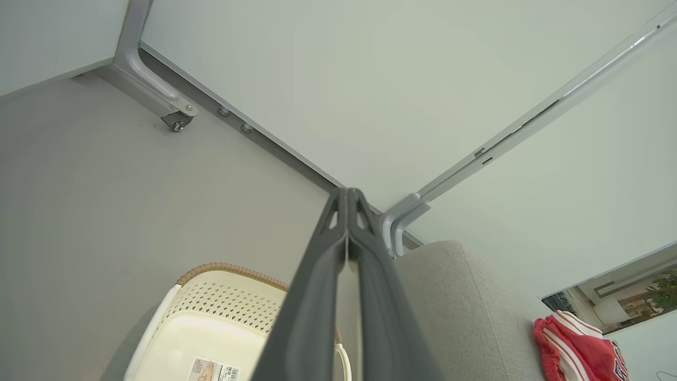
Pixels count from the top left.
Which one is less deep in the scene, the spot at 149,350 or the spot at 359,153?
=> the spot at 149,350
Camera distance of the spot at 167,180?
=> roughly 59.2 cm
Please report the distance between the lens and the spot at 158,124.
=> roughly 65.8 cm
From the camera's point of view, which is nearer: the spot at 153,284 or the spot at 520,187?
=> the spot at 153,284
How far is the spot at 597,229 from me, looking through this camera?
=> roughly 100.6 cm
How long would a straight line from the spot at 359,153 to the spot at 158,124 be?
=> roughly 56.7 cm
